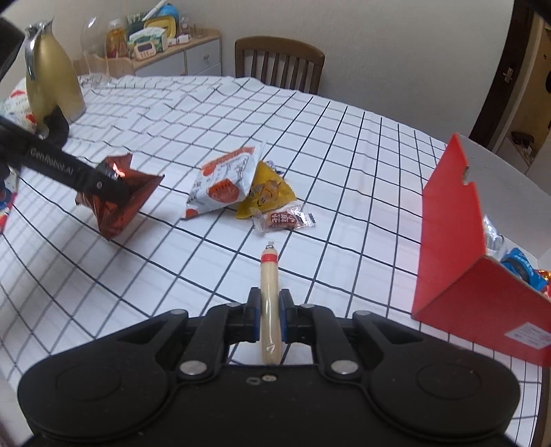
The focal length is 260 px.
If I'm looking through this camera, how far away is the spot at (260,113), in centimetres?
Estimated at 41.0 cm.

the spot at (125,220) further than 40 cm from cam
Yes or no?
no

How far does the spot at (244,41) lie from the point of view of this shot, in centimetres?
Estimated at 89.0 cm.

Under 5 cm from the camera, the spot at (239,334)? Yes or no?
no

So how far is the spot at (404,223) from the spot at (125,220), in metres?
About 0.298 m, straight-line.

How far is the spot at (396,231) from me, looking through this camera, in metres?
It's about 0.267 m away.

